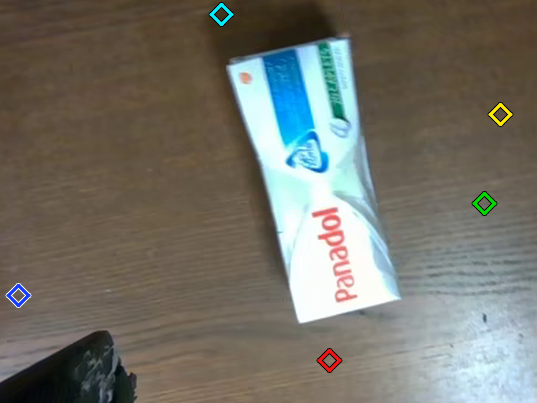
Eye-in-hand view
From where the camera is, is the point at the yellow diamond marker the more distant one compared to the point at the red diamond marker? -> no
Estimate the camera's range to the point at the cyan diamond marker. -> 8.1 inches
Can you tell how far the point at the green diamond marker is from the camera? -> 8.5 inches
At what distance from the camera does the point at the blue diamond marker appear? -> 9.7 inches
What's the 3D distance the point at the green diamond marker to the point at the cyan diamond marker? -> 6.2 inches
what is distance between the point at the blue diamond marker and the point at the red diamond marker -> 6.5 inches
